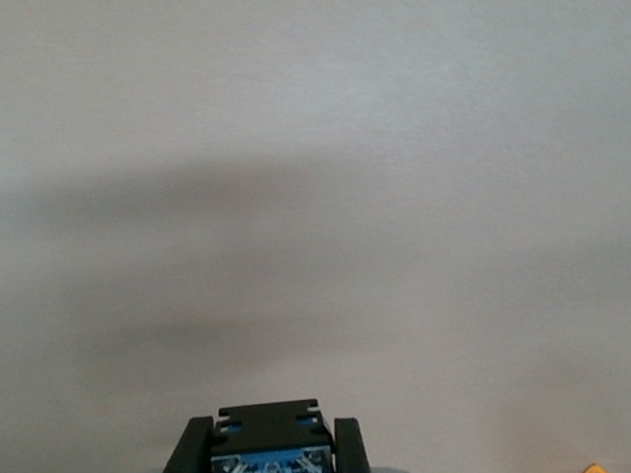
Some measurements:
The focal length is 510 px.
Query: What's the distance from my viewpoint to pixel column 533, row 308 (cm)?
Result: About 31.7cm
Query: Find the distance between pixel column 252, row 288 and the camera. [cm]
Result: About 30.6cm
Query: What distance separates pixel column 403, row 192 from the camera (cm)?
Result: About 29.9cm
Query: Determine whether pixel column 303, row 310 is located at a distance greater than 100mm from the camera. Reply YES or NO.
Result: YES
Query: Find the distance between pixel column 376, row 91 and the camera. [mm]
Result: About 287mm
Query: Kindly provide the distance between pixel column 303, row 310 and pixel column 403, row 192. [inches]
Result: About 3.7in
